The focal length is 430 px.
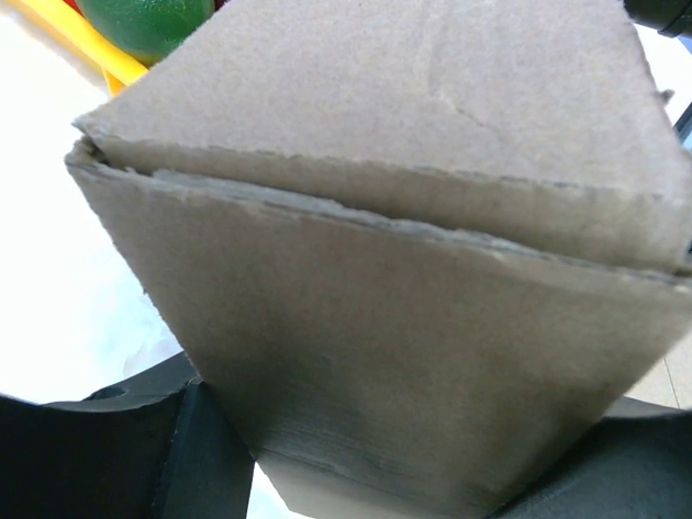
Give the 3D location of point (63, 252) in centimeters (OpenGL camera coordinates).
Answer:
(-16.8, 0.4, -25.5)

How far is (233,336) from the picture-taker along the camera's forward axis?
6.6 cm

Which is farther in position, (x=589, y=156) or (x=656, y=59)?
(x=656, y=59)

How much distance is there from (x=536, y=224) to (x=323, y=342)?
0.107ft

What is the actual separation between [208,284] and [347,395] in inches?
1.12

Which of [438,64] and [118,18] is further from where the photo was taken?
[118,18]

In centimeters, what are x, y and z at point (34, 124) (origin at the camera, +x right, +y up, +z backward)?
(-19.5, 8.5, -26.9)

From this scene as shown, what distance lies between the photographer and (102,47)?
232 millimetres

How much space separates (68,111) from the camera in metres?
0.277

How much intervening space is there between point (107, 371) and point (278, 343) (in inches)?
8.99

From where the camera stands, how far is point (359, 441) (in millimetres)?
79

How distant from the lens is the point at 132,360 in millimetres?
252

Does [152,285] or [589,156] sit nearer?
[589,156]

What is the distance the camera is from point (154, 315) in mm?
262

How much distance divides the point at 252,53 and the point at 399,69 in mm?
21

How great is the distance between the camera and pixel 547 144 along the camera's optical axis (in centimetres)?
4.4

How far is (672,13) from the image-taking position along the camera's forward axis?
0.632ft

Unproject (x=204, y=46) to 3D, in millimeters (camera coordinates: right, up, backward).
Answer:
(-20, 31, -61)

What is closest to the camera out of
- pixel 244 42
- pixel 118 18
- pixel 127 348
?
pixel 244 42

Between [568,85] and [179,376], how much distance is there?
8.3 centimetres

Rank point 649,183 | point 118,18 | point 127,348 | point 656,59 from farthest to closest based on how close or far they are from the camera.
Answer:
point 656,59 → point 127,348 → point 118,18 → point 649,183

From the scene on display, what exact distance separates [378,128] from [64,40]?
13.20 inches

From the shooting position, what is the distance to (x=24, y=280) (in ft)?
0.806
